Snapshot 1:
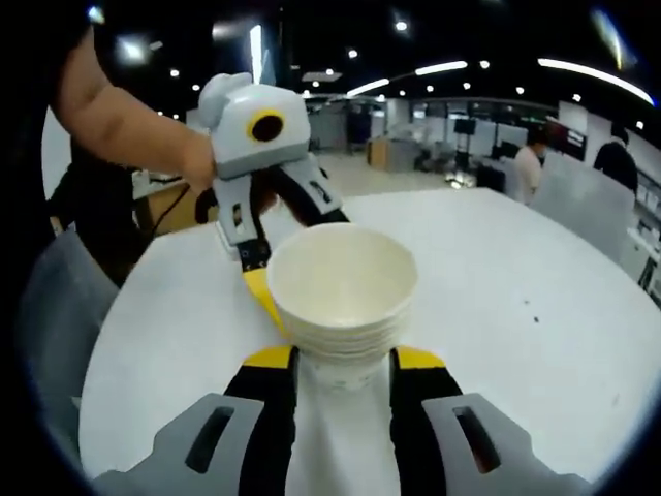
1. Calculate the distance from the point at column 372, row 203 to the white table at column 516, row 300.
It comes to 0.404 m.
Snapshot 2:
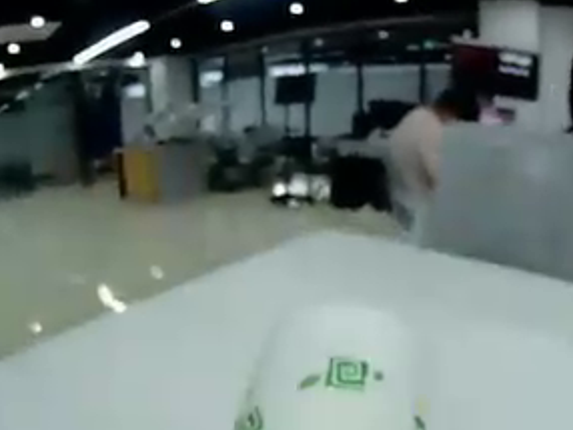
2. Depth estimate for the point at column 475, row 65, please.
It's 2.383 m away.
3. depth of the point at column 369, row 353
Estimated at 0.103 m.
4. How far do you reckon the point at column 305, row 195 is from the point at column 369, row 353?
Straight line: 4.907 m.
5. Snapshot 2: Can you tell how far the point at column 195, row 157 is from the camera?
Its depth is about 5.342 m.
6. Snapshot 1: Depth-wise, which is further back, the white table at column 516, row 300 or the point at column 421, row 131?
That would be the point at column 421, row 131.
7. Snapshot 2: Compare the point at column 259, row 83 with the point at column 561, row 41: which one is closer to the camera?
Closer: the point at column 561, row 41
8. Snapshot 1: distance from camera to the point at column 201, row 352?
It's roughly 0.172 m from the lens.
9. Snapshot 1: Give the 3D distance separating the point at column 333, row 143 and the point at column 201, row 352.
Straight line: 6.298 m.
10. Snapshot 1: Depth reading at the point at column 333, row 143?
I'd say 5.626 m.
